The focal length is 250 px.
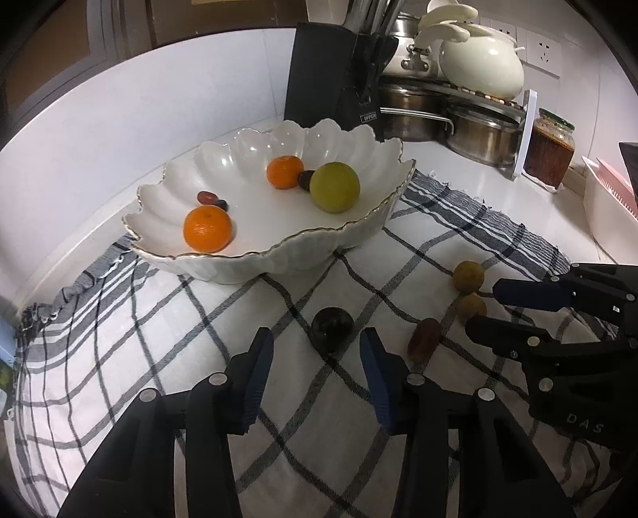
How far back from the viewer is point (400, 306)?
167 millimetres

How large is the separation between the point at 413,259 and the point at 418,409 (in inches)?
6.03

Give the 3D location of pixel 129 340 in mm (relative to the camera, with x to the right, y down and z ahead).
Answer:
(-165, 61, 165)

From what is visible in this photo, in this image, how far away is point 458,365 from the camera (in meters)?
0.13

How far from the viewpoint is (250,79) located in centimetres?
30.9

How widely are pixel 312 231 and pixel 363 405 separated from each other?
0.334 feet

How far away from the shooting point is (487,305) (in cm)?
15.6

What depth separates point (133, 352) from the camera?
156 mm

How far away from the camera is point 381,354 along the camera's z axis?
0.306 ft

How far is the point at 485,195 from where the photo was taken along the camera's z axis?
264 millimetres

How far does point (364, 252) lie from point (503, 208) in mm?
215

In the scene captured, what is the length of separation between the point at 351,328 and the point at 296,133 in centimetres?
27.8

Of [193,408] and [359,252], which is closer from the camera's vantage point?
[193,408]

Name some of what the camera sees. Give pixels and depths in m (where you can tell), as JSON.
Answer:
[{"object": "red-brown date", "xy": [425, 339], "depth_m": 0.136}, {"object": "dark plum", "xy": [332, 329], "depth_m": 0.142}, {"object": "small yellow fruit", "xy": [473, 306], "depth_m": 0.141}, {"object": "pink-and-white rack", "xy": [610, 199]}, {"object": "black knife block", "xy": [339, 80], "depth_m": 0.242}, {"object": "jar", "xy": [550, 152]}]

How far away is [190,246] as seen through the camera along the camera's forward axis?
20.0 centimetres

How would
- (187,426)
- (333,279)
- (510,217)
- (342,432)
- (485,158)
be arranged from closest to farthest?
(187,426) → (342,432) → (333,279) → (510,217) → (485,158)

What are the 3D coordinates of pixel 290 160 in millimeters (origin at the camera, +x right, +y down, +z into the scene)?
(-30, -128, 263)

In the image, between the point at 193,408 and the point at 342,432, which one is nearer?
the point at 193,408
